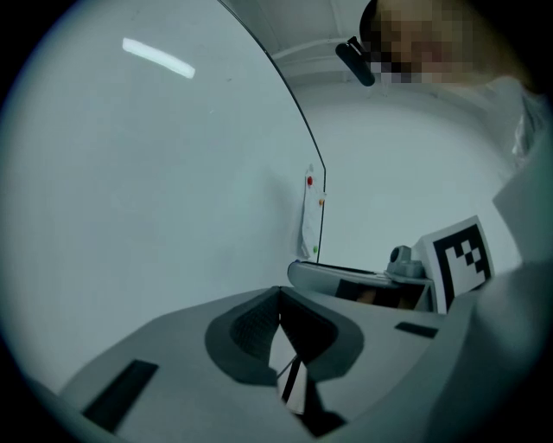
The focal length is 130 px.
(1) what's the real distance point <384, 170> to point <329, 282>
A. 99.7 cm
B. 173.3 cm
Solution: A. 99.7 cm
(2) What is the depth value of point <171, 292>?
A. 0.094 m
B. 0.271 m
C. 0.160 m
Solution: A. 0.094 m
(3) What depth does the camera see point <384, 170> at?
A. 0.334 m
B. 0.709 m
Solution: B. 0.709 m
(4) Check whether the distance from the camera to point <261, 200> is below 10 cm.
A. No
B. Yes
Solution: A. No
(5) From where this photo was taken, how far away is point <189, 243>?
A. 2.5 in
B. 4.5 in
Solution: B. 4.5 in
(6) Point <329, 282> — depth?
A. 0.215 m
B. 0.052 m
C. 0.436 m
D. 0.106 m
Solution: D. 0.106 m
